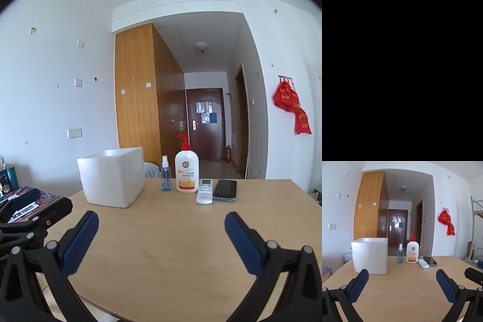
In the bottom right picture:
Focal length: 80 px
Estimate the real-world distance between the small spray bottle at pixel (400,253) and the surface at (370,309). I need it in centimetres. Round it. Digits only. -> 39
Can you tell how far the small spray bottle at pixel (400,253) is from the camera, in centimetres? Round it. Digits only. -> 52
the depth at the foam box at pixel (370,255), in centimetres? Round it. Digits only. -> 34
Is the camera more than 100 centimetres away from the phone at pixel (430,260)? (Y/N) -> N
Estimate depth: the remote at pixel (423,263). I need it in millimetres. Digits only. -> 484
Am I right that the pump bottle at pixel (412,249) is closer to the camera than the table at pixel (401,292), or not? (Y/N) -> N
